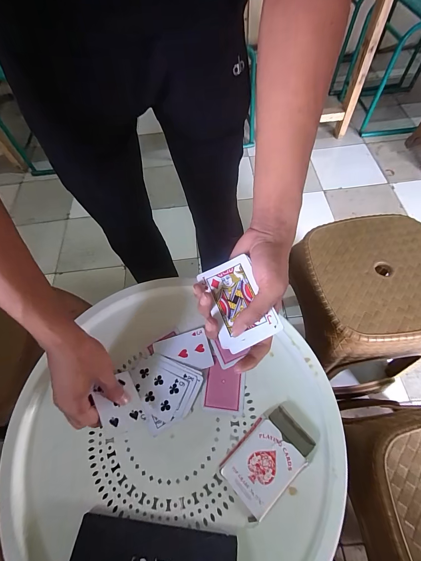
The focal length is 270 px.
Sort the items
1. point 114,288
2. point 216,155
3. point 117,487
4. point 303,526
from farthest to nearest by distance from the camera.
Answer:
point 114,288 > point 216,155 > point 117,487 > point 303,526

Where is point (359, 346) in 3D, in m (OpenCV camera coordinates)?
(0.263, 0.117, 0.484)

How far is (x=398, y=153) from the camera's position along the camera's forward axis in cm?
130.6

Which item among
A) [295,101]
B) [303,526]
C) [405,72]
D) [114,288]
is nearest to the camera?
[295,101]

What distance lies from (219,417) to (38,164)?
1517mm

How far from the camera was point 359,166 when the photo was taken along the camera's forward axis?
1.351 meters

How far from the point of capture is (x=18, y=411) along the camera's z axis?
1.296 ft

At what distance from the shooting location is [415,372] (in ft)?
2.830

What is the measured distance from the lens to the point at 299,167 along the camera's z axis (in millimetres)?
294

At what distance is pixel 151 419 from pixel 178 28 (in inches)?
21.84

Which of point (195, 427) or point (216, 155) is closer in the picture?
point (195, 427)

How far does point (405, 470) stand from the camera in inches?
14.83

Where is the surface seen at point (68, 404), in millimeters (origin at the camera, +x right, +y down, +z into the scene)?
(-173, 151, 333)

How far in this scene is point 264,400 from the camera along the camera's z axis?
0.393 metres

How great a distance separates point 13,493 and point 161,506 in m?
0.189

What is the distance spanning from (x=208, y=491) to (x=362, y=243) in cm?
50.9

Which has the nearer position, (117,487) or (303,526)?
(303,526)

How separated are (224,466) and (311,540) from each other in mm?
119

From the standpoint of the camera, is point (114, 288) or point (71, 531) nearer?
point (71, 531)

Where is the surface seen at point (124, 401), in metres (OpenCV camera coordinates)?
(-0.120, 0.170, 0.385)

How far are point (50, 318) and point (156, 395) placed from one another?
0.190m

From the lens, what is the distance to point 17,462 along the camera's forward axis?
36.8 centimetres

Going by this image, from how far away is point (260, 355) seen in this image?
291mm
